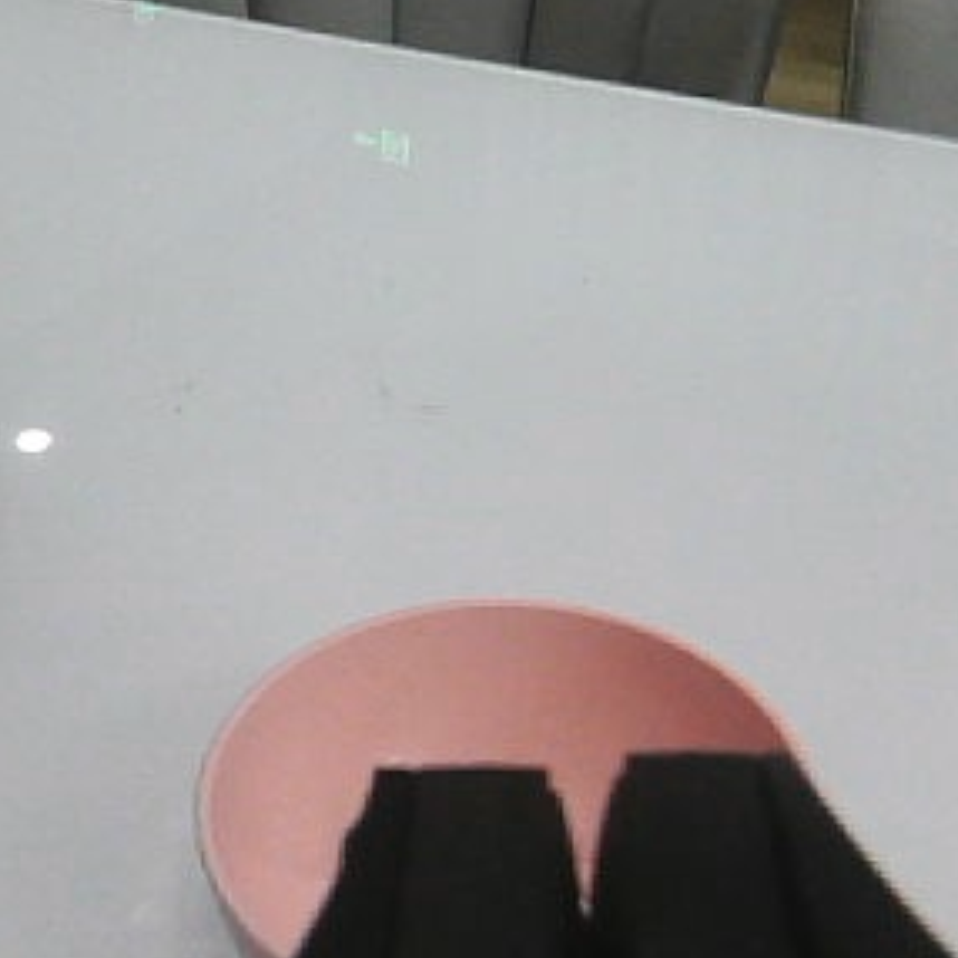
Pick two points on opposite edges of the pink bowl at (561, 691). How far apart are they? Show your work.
Real span ≈ 13.7 cm
Edge pixels: (199, 832), (728, 675)
Span in the image = √((728 - 199)² + (832 - 675)²) = 552 px
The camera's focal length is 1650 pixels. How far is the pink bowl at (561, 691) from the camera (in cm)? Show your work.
Depth = focal length · real span / span in the image = 1650 · 13.7 / 552 = 41.0 cm
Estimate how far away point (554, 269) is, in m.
0.736
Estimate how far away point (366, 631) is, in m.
0.414
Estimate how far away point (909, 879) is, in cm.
42.5
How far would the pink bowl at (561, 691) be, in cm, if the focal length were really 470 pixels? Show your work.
Depth = focal length · real span / span in the image = 470 · 13.7 / 552 = 11.7 cm
